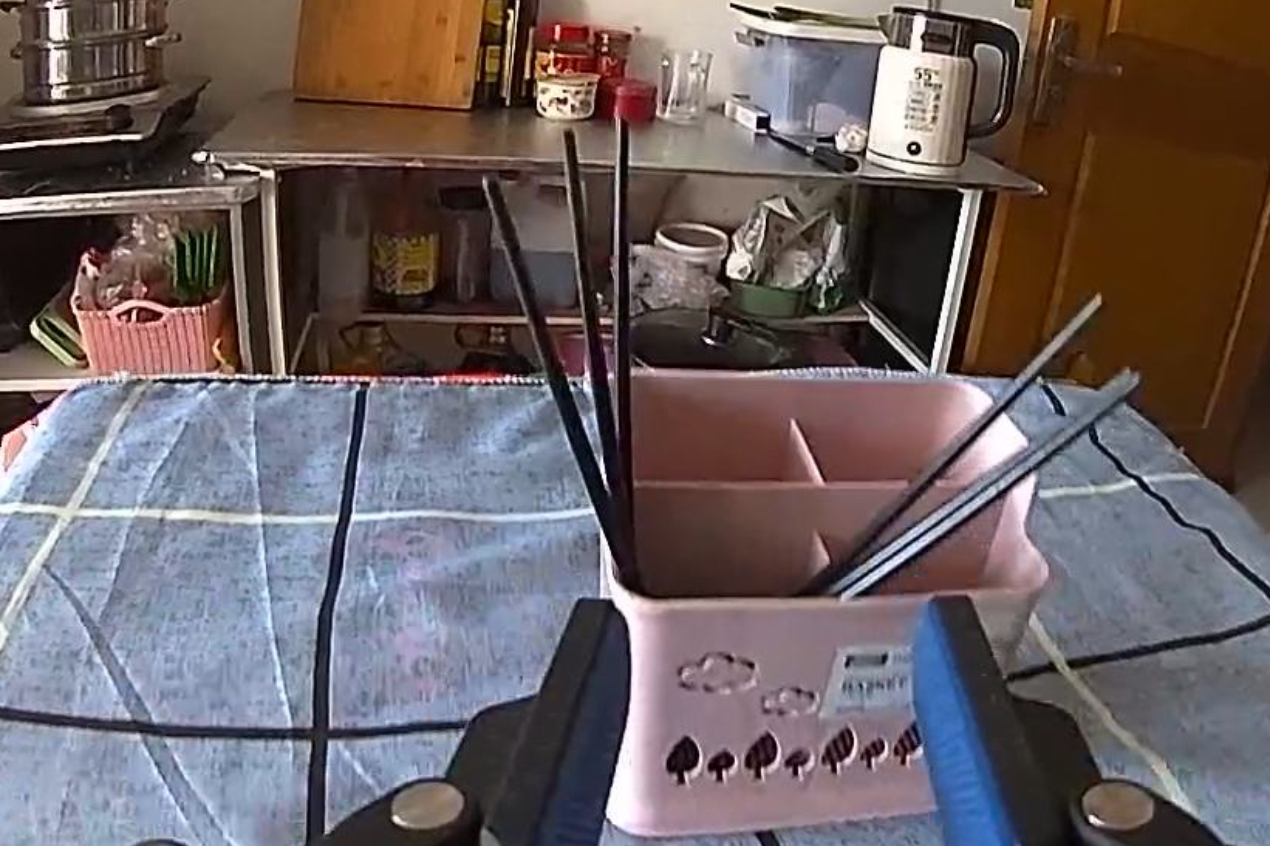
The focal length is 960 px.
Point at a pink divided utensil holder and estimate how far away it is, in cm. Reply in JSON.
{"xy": [766, 715], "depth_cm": 30.1}
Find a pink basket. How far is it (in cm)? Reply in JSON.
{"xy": [130, 337], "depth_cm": 105.0}
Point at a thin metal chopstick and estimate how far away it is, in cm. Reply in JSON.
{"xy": [843, 574], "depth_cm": 29.7}
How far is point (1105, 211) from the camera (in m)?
1.586
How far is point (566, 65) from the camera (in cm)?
146.4
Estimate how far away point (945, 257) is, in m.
1.477
